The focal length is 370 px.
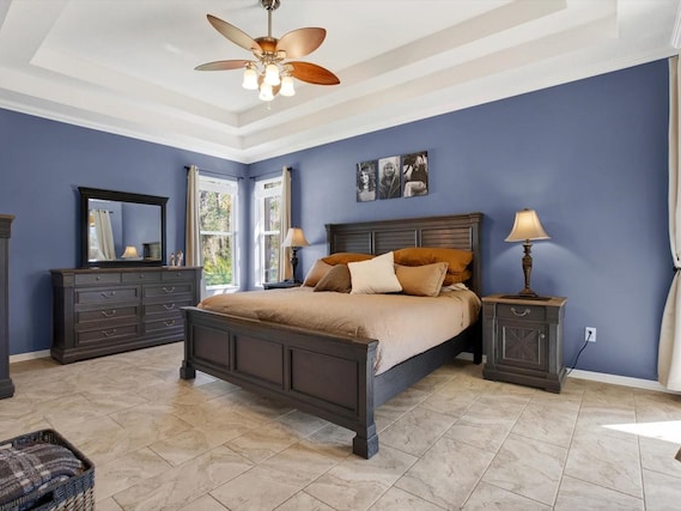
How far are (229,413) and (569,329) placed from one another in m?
2.92

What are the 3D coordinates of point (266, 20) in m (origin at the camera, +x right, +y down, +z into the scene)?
(-0.61, -1.94, 3.05)

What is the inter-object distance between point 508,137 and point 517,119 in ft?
0.58

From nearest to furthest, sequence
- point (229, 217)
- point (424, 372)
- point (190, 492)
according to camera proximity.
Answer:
point (190, 492), point (424, 372), point (229, 217)

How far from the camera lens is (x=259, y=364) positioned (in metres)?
2.64

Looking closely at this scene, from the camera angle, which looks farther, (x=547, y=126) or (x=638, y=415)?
(x=547, y=126)

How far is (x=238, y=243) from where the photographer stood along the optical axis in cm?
599

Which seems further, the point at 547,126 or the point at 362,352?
the point at 547,126

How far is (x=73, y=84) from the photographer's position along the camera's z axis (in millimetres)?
3756

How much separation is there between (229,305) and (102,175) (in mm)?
2837

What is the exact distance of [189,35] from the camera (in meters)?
3.23

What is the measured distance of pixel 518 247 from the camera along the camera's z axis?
137 inches

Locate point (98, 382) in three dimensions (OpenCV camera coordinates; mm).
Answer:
(-2086, 1096, 3212)

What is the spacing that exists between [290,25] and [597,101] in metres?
2.68

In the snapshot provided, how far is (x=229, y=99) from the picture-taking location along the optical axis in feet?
14.9

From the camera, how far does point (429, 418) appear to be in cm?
246

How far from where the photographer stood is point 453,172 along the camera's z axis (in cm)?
392

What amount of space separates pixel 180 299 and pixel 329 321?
3.12 m

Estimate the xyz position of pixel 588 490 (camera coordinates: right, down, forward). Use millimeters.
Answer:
(1164, 1101, 1701)

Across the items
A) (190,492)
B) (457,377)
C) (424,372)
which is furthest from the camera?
(457,377)

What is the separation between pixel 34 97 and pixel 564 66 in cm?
491

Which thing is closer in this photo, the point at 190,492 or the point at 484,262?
the point at 190,492

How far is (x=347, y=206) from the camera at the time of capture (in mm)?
4847
